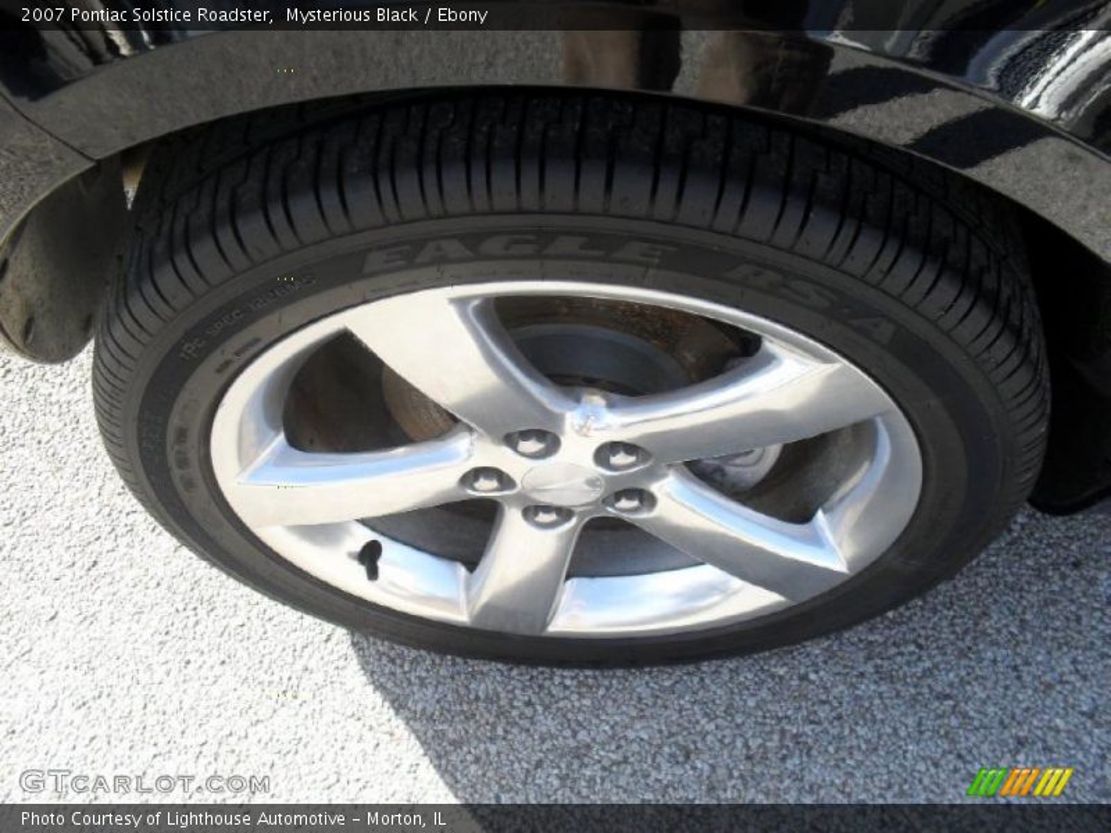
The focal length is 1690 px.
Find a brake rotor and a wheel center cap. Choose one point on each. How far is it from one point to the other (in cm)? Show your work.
Brake rotor: pixel (590, 353), depth ≈ 127.4 cm
Wheel center cap: pixel (563, 485), depth ≈ 124.7 cm
Gap in the image plane ≈ 10.1 cm
Depth gap = 127.4 - 124.7 = 2.7 cm
Total distance = √(gap in the image plane² + depth gap²) = √(10.1² + 2.7²) = 10.5 cm
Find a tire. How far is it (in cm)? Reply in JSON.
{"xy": [607, 225], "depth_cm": 104.9}
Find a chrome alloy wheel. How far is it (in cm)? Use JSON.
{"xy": [572, 475], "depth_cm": 123.6}
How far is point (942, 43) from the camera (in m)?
0.946
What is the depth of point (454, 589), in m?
1.370
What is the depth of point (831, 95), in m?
0.969
